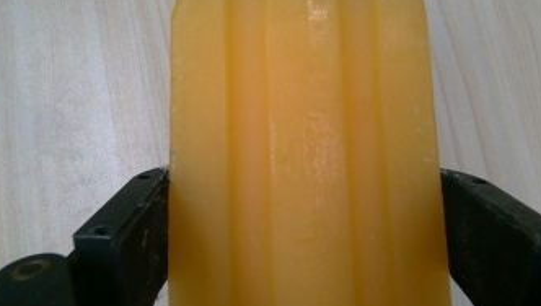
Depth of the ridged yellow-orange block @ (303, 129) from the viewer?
Approximately 79 mm.
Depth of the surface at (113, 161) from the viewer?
Approximately 173 mm.
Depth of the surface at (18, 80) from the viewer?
Approximately 177 mm.
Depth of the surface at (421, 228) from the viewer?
Approximately 81 mm.
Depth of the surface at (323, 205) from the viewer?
Approximately 78 mm.
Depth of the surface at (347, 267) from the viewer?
Approximately 77 mm.
